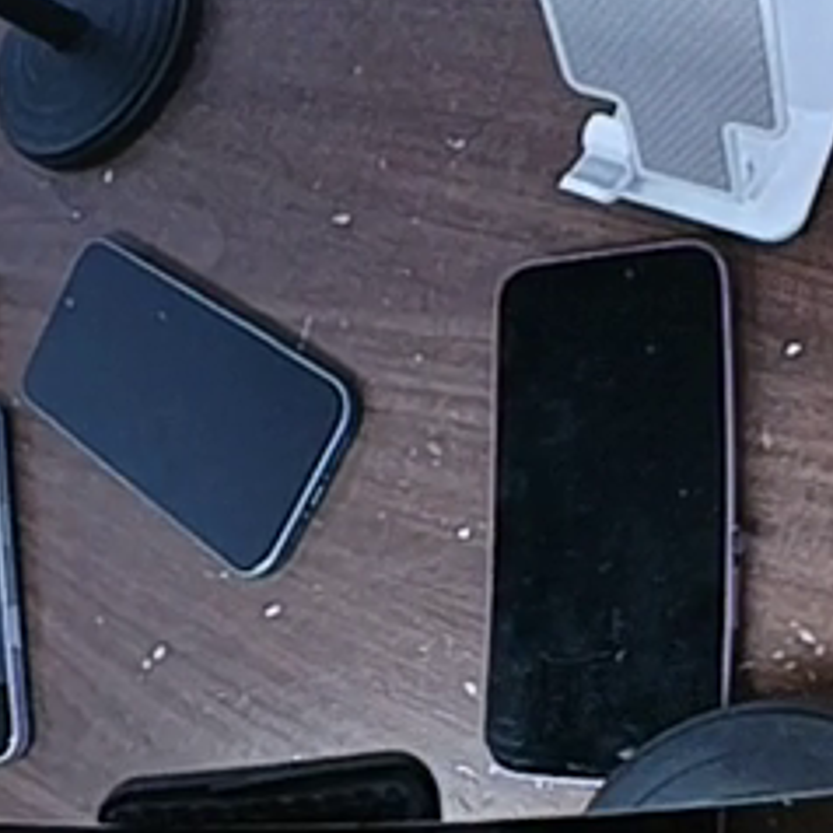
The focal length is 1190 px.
Moving the small white stand seen at (715, 8) over to the phone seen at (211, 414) requires a horizontal shift in the frame to the left.
Pushing the phone to the small white stand seen at (715, 8) moves it, in depth from the camera, closer
Sliding the phone over to the small white stand seen at (715, 8) would move it in the image in this vertical direction: up.
